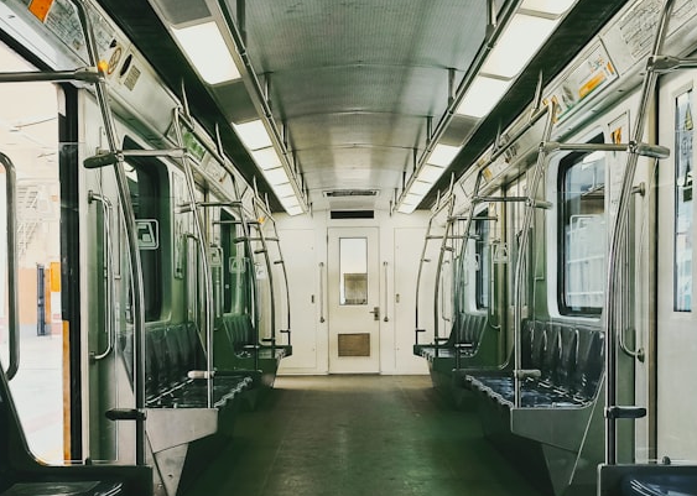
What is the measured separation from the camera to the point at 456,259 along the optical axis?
8.88 m

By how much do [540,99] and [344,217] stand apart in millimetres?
7619

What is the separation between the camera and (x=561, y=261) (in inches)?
262

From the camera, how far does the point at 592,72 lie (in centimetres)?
464

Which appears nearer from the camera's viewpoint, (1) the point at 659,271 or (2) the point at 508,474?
(1) the point at 659,271

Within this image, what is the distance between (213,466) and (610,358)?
3.21 meters

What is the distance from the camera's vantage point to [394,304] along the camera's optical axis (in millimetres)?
12632

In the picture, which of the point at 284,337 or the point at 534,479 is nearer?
the point at 534,479

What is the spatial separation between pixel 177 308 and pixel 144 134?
158 cm

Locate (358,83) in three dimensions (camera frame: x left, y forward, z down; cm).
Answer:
(-7, 615, -118)

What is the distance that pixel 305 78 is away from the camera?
5984 mm

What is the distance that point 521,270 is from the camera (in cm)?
470

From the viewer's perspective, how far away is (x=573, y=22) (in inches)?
190

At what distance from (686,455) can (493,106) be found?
2673mm

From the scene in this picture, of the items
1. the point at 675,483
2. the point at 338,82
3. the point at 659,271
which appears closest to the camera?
the point at 675,483

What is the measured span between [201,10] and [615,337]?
7.42 ft

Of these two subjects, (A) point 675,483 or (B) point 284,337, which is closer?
(A) point 675,483

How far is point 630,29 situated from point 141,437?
291 centimetres

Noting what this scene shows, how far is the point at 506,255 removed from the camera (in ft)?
26.4

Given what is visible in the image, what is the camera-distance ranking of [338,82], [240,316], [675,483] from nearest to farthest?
[675,483]
[338,82]
[240,316]

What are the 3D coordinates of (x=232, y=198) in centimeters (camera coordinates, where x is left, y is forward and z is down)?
(94, 699, -40)

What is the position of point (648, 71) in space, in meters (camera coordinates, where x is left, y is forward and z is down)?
(-1.00, 2.82, -0.59)

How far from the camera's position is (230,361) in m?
8.62
